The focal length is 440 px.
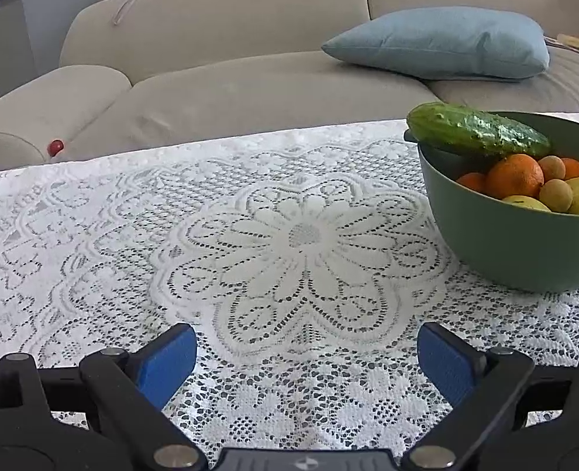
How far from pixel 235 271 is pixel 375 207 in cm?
14.6

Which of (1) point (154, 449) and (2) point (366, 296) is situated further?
(2) point (366, 296)

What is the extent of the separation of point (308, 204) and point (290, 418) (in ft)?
0.753

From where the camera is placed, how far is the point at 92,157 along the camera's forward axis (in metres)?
0.656

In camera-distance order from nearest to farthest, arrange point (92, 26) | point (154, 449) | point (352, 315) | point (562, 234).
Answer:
point (154, 449)
point (562, 234)
point (352, 315)
point (92, 26)

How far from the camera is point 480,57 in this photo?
0.704 meters

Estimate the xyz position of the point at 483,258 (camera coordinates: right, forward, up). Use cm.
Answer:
(12.7, 26.6, -1.5)

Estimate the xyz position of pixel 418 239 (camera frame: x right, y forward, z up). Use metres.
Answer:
(0.105, 0.347, -0.004)

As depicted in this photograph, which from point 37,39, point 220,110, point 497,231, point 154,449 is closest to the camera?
point 154,449

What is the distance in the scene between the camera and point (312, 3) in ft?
3.851

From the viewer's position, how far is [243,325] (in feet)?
0.945

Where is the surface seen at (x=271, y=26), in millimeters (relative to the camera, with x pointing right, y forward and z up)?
(-58, 1185, 616)

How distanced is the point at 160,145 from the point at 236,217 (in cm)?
30.2

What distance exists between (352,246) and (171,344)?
9.71 inches

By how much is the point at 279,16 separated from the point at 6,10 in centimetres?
213.6

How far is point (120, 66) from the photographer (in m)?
1.207

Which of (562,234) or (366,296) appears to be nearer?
(562,234)

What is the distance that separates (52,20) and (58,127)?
865mm

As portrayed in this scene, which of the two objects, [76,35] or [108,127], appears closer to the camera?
[108,127]

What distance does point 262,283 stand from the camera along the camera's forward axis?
32.4 cm

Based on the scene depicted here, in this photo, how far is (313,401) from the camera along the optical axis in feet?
0.754

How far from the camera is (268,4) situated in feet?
3.850

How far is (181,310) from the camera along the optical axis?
0.989 feet
